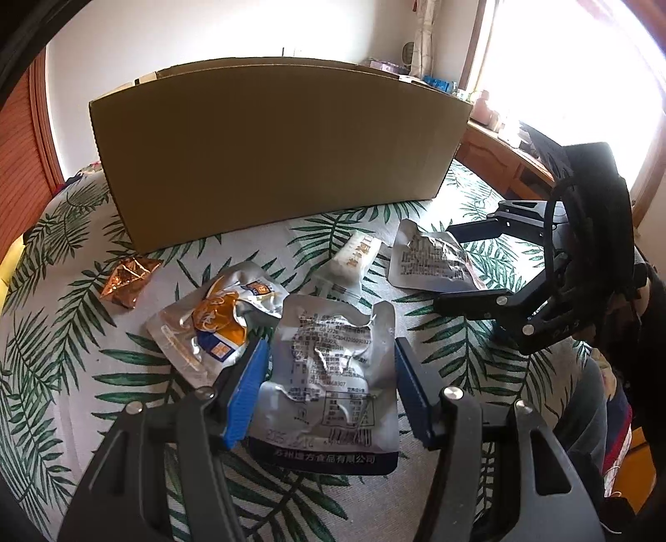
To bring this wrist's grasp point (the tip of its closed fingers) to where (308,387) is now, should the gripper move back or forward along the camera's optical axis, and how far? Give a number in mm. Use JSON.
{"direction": "back", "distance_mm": 32}

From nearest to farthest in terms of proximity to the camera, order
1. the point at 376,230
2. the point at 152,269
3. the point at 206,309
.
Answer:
the point at 206,309 → the point at 152,269 → the point at 376,230

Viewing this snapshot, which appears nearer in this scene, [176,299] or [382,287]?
[176,299]

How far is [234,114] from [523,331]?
0.20 metres

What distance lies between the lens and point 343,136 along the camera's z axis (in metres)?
0.16

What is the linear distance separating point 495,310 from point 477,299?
1.5 centimetres

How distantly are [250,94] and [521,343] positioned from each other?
0.20m

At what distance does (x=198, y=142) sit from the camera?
11.9 cm

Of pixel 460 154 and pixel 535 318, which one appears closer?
pixel 535 318

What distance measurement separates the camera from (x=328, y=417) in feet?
0.30

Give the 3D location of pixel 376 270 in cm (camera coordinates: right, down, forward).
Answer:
(3.2, -0.4, 18.3)

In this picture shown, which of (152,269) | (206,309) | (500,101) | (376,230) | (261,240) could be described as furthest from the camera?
(500,101)

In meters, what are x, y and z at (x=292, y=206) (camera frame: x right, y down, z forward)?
(-0.030, -0.055, 0.194)

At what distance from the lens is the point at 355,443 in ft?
0.28

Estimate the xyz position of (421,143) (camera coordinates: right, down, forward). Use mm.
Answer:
(79, -118, 195)

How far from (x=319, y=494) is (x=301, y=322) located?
0.09m

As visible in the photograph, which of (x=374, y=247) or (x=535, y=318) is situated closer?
(x=535, y=318)

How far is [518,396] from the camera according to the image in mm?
127

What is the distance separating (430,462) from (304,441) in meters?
0.07

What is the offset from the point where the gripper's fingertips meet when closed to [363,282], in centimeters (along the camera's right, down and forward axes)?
(2.2, -3.1, 4.3)

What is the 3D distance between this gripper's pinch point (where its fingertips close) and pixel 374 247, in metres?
0.08

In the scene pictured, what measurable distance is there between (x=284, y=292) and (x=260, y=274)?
2.4cm

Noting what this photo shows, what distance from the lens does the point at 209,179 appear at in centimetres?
14.3

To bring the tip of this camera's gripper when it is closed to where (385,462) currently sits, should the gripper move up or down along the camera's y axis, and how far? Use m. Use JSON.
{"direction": "down", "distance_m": 0.037}

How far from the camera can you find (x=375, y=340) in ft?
0.38

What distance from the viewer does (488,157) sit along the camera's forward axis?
3.384 ft

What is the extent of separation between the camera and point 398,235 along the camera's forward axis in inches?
7.85
